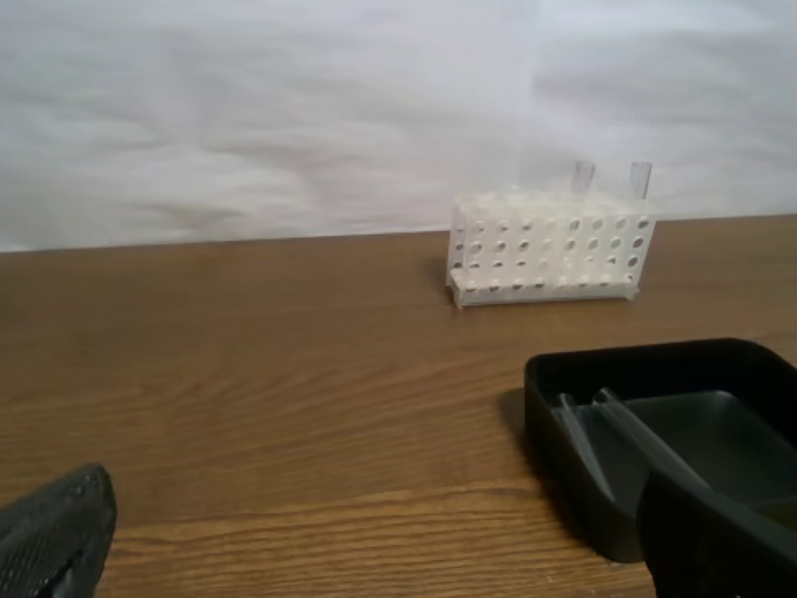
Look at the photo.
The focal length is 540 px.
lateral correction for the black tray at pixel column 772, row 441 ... right
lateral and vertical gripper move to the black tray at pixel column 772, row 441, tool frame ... right: 25.8 centimeters / down: 16.5 centimeters
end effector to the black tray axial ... 21.0 centimeters
